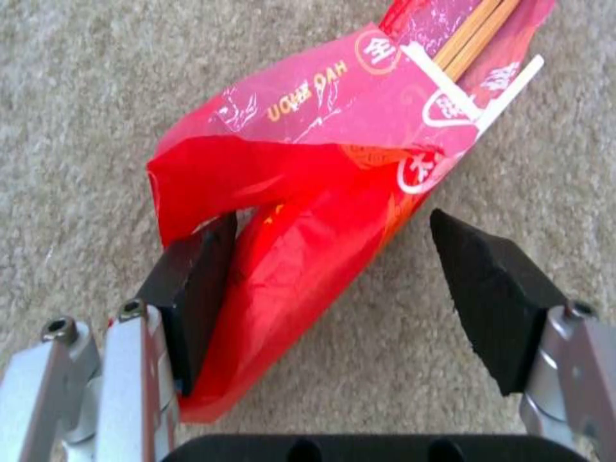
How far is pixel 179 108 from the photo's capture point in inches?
6.33

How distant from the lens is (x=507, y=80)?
0.390 feet

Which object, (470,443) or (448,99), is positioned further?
(448,99)

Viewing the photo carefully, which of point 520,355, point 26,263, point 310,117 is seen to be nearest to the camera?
point 520,355

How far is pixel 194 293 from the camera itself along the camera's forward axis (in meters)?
0.094

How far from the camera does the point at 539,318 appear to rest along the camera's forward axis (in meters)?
0.082

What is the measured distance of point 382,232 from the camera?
11.2 centimetres

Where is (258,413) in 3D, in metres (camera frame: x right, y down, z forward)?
(-0.023, 0.065, 0.146)

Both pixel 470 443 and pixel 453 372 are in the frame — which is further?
pixel 453 372

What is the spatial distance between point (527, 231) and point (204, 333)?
0.551ft

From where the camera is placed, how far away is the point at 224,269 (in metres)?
0.119

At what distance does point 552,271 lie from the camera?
0.543ft

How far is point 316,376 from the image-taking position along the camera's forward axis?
5.94 inches

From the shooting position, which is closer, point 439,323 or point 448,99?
point 448,99

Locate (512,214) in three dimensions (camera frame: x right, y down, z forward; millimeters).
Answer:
(111, -5, 168)

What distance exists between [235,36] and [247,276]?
0.348 ft

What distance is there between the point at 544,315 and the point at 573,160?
0.134 m

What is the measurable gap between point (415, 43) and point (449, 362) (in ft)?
0.377

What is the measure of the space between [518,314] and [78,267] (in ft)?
0.588

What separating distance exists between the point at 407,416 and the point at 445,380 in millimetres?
24

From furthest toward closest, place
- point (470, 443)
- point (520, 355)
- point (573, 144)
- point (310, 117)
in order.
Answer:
point (573, 144) > point (310, 117) > point (520, 355) > point (470, 443)

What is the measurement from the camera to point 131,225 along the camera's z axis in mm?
152

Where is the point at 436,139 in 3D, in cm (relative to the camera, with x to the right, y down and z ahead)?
(4.6, -2.4, 11.1)
